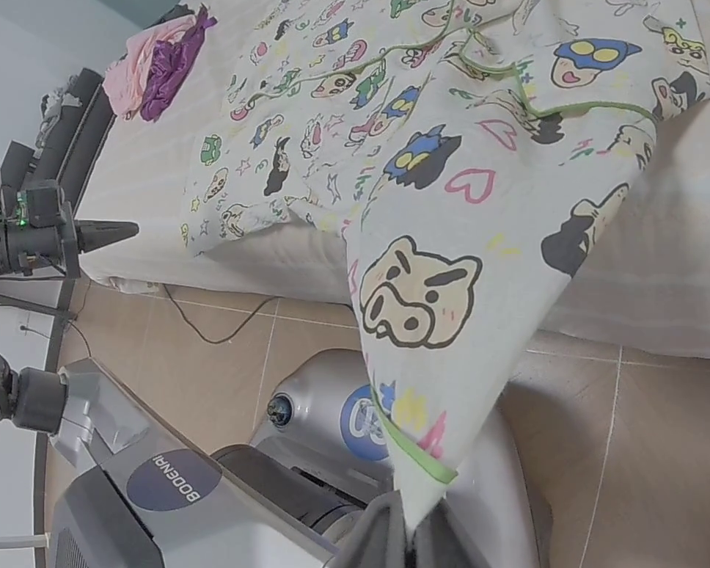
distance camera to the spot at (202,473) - 10.8 in
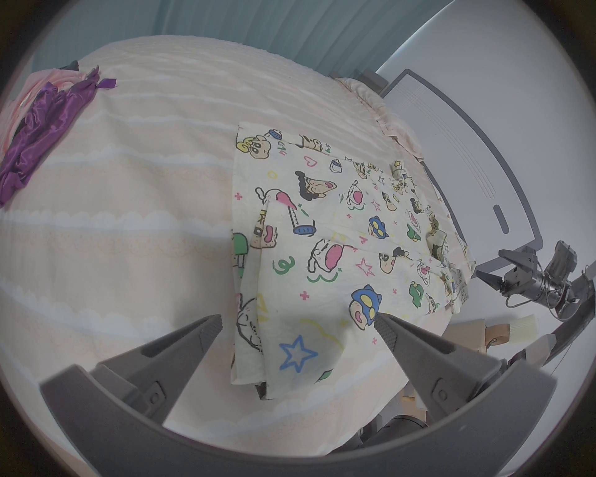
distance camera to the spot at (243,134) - 6.9 in
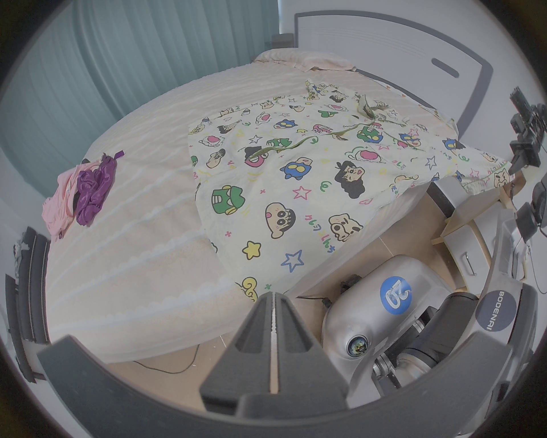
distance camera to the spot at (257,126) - 11.9 in
